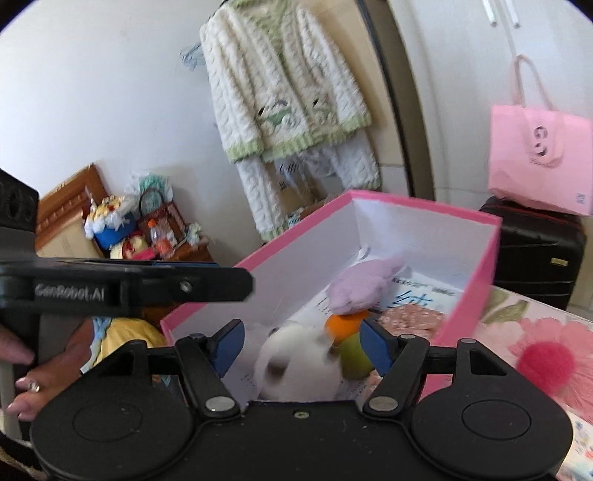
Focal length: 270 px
The range from the camera to the brown floral cloth @ (415, 318) is 229 millimeters.
The knitted cardigan @ (285, 100) is farther from the camera than the dark suitcase @ (534, 252) by 282 millimeters.
Between the lilac plush @ (363, 285) and point (206, 38), the more distant from the lens is point (206, 38).
